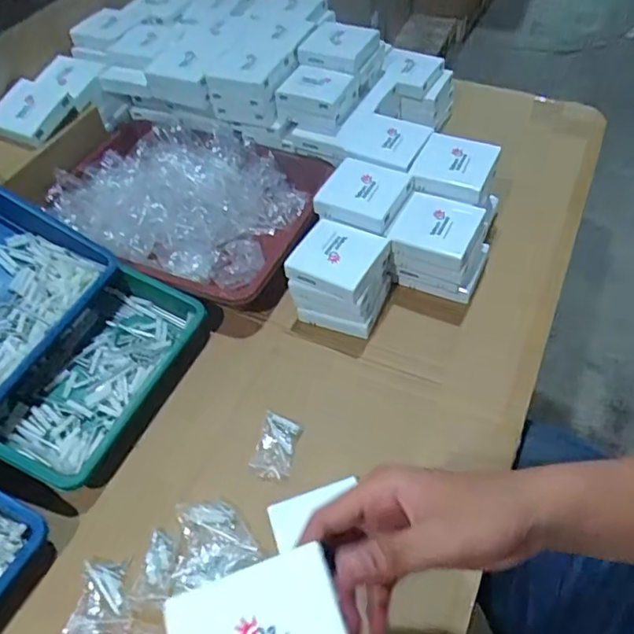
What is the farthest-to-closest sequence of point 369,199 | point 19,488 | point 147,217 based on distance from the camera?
point 147,217 → point 369,199 → point 19,488

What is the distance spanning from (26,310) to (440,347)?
44.6cm

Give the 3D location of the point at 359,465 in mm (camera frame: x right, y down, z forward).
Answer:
(40, 143, 533)

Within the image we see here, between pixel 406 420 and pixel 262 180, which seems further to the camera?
pixel 262 180

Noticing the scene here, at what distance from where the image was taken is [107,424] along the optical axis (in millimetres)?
556

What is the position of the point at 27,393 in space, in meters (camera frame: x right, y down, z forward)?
(-0.298, 0.079, 0.569)

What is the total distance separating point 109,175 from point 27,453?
0.38 metres

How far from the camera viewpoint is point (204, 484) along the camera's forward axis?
0.53 meters

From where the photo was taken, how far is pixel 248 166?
0.74 meters

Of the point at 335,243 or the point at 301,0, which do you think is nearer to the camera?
the point at 335,243

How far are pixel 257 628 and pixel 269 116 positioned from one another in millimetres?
603

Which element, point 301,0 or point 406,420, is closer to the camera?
point 406,420

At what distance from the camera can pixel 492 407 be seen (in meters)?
0.56

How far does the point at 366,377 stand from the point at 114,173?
1.461 ft

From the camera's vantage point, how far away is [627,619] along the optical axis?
1.250ft

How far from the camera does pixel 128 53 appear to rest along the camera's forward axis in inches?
29.70

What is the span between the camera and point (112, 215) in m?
0.69

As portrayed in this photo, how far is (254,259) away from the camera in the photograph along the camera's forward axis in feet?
2.25

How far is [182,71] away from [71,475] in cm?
51.7

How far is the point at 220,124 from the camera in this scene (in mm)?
752

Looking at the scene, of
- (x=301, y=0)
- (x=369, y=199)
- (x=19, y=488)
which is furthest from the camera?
(x=301, y=0)

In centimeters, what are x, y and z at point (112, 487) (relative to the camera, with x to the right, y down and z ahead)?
(-19.5, 16.2, 52.7)

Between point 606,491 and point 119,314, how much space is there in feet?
1.66
